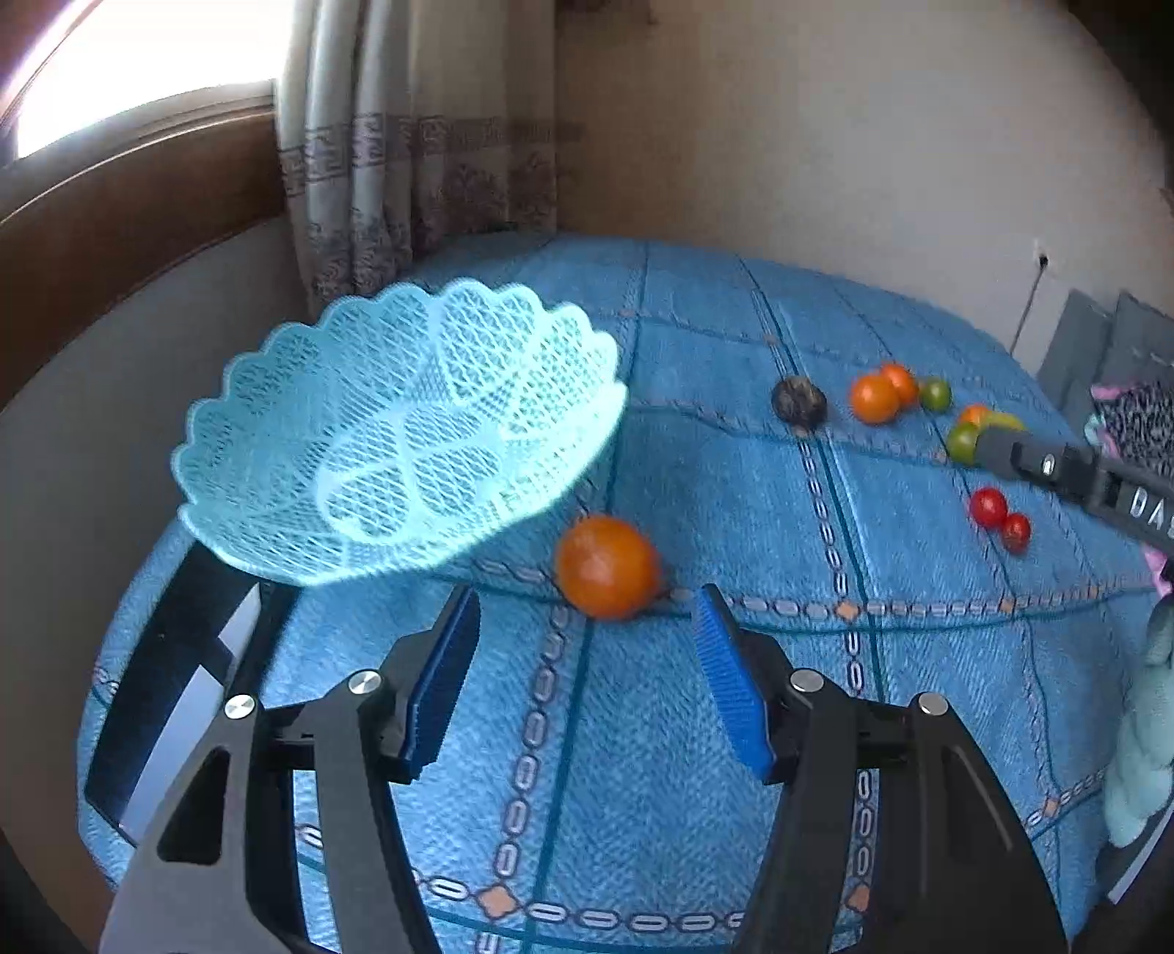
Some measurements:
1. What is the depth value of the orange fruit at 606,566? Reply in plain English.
The orange fruit at 606,566 sits 15.4 centimetres from the camera.
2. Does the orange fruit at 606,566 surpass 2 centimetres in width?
yep
